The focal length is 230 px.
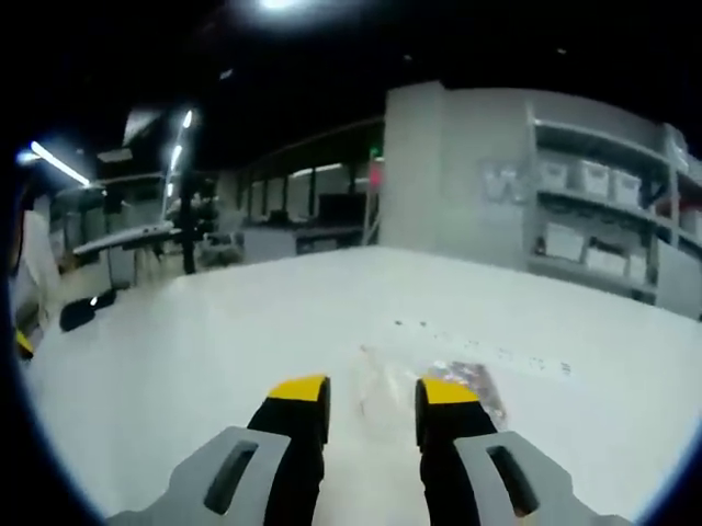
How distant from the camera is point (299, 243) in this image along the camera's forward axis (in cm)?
208.2

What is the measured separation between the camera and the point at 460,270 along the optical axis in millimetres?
682

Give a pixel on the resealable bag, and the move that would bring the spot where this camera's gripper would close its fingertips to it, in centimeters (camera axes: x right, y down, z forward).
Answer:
[487,386], offset (8.4, 3.4, 2.2)

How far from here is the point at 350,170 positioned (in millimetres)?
3390

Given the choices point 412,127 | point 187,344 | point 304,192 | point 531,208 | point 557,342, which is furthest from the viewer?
point 304,192

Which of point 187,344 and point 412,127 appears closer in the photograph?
point 187,344

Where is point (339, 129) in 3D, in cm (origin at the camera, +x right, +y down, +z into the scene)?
(-43.8, -236.4, 330.9)

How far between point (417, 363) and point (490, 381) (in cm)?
8.6

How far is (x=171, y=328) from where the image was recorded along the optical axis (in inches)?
9.09

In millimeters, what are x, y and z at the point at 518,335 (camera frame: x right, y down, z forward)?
(218, 90, 274)

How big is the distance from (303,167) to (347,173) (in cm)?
98.9

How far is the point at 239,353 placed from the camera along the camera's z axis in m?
0.214

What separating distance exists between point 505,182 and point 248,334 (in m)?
2.603

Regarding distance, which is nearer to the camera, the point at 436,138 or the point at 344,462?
the point at 344,462

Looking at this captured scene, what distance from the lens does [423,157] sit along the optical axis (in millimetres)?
2302

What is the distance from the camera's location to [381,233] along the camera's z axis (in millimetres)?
2739

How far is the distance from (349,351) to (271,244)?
2217 millimetres

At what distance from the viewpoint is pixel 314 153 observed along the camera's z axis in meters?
3.641
